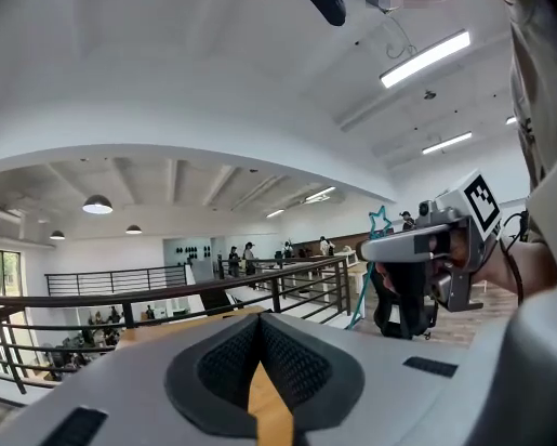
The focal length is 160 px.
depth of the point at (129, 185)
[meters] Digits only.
3.614
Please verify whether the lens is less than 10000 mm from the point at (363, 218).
yep
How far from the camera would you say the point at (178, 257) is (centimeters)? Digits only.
537.5
